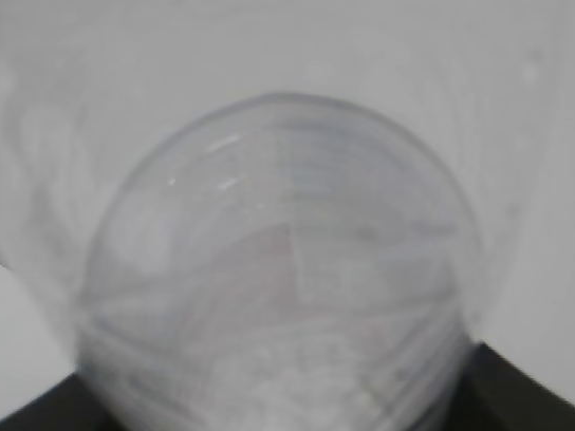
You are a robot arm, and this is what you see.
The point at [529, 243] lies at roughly 31.2 cm from the camera.
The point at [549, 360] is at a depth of 32.7 cm.
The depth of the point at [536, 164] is 29.8 cm.
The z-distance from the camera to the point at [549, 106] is 28.9 cm.
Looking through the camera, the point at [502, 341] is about 33.5 cm away.
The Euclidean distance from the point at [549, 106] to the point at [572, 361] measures 15.7 cm.
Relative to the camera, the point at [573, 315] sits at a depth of 31.3 cm.
